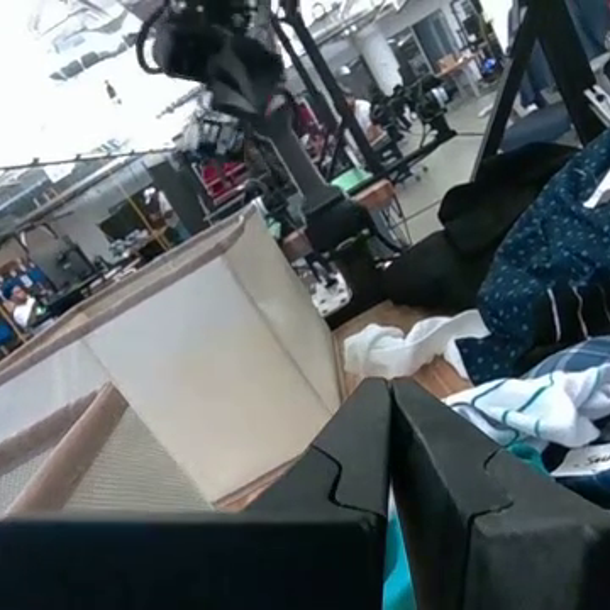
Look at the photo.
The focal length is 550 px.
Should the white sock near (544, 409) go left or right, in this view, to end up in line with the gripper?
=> left
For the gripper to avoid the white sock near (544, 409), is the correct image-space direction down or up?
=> up
